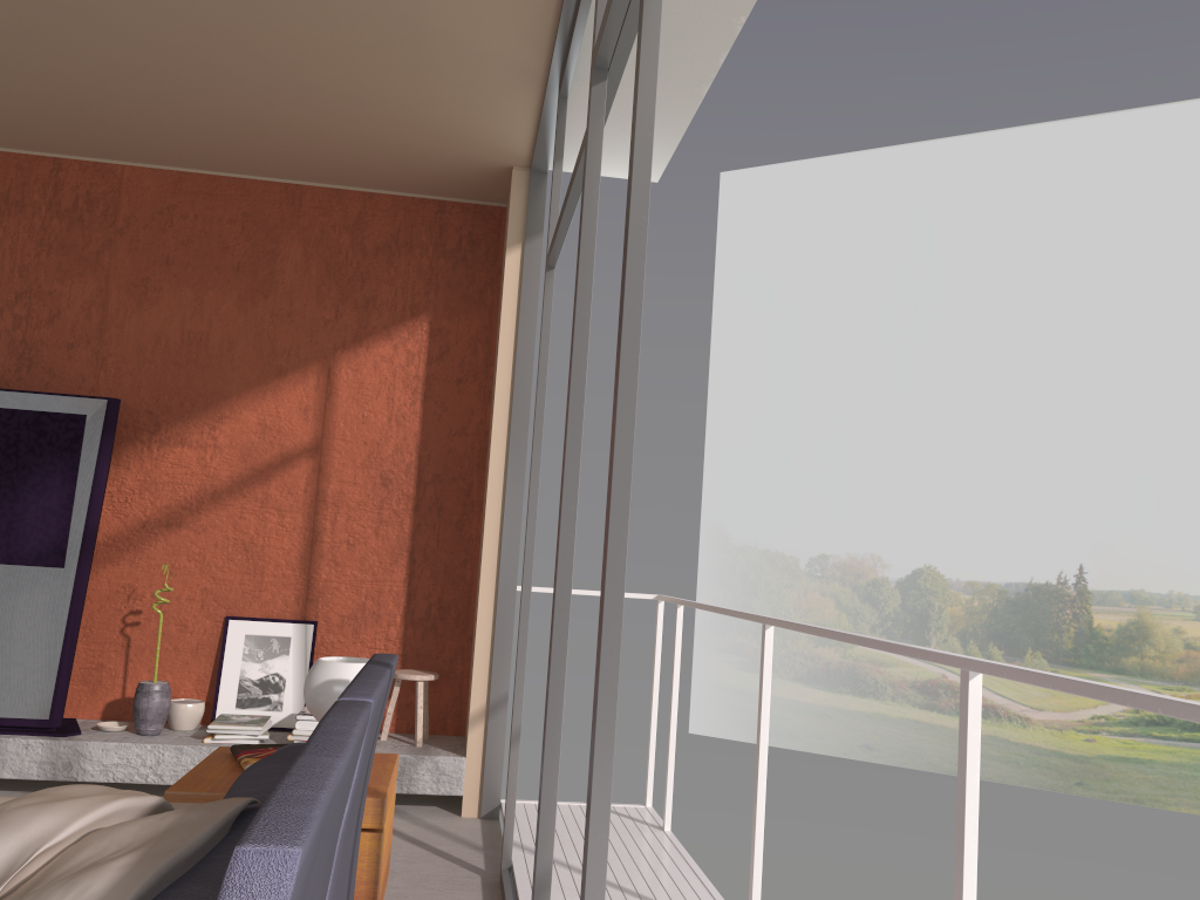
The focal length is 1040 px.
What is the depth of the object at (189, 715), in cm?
511.7
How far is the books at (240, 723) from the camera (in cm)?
497.5
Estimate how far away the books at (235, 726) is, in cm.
496.8
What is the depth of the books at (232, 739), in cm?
496.7
